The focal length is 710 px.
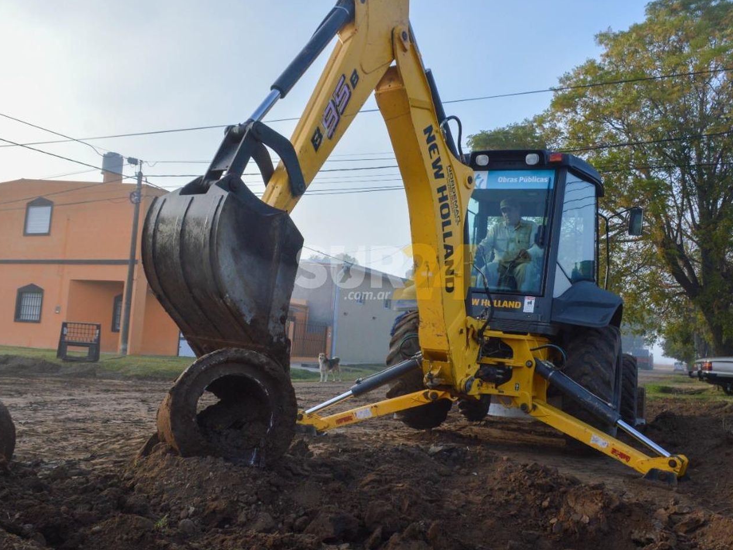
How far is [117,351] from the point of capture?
87.2ft

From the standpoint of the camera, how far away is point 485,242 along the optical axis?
7.39 m

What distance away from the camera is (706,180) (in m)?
19.4

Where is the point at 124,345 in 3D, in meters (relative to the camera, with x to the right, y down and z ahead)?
(-7.91, 2.32, 23.55)

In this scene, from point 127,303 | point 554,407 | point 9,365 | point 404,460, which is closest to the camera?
point 404,460

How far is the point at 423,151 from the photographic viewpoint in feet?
18.9

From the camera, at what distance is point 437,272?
234 inches

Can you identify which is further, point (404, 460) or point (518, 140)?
point (518, 140)

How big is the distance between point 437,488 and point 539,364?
2.03 meters

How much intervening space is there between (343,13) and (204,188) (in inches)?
68.2

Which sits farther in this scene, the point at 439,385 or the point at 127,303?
the point at 127,303

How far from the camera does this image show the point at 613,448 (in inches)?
243

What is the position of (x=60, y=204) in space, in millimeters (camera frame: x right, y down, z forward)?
(-11961, -2768, 28167)

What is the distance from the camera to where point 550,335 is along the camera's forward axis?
7.08 metres

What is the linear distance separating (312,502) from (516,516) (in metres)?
1.46

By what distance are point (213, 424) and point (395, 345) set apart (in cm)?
350

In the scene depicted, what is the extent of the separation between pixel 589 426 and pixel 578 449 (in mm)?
909

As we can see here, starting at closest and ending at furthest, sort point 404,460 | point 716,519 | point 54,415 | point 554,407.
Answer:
point 716,519, point 404,460, point 554,407, point 54,415

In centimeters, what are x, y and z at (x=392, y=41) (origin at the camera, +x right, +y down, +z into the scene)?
(20, -179, 548)

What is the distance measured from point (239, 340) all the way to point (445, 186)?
2.49 metres

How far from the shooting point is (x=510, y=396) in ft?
21.8

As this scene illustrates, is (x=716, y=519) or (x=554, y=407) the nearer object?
(x=716, y=519)

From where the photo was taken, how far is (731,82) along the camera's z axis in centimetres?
1912
